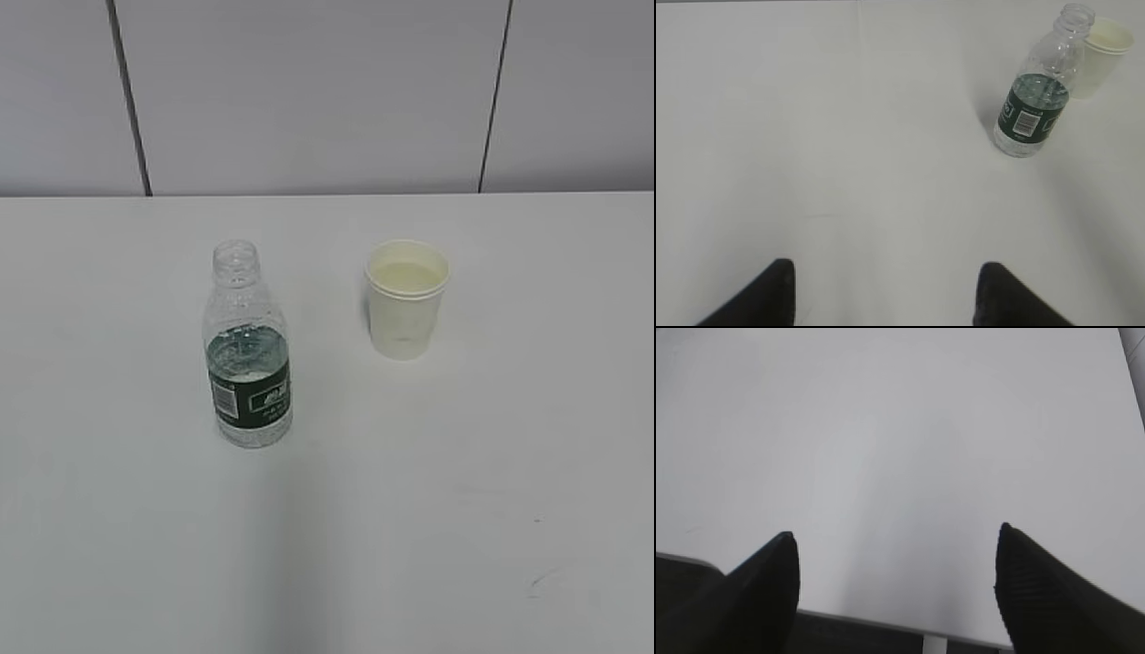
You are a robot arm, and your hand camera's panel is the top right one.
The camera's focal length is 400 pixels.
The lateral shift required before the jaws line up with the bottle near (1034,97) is 0.146 m right.
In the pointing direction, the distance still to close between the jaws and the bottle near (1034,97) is 0.300 m.
